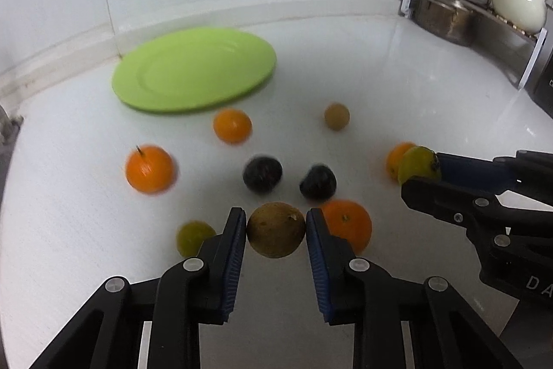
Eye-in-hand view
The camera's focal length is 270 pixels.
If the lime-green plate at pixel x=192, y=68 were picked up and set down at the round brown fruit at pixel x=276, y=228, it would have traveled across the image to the right.
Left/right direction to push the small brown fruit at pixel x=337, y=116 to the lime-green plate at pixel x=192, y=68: left.
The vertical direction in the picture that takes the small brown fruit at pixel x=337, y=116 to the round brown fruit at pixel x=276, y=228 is down.
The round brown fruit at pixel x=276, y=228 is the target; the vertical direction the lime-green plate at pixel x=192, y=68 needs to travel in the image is down.
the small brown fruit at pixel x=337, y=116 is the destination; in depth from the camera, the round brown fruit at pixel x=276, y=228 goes farther
